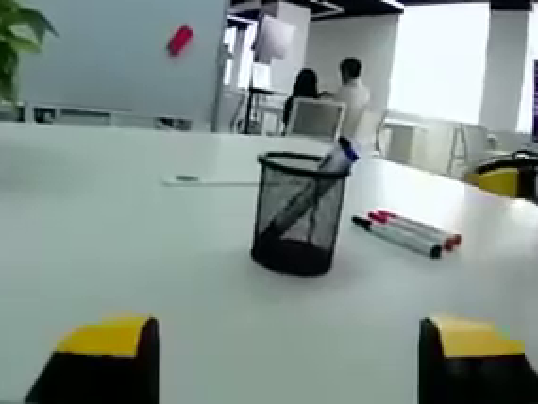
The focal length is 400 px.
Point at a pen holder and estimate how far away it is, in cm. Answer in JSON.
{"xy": [301, 195], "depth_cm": 34.1}
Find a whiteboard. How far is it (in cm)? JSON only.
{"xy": [116, 6], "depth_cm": 127.4}
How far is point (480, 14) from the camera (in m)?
4.402
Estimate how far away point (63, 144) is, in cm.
76.7
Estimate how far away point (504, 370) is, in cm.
7.2
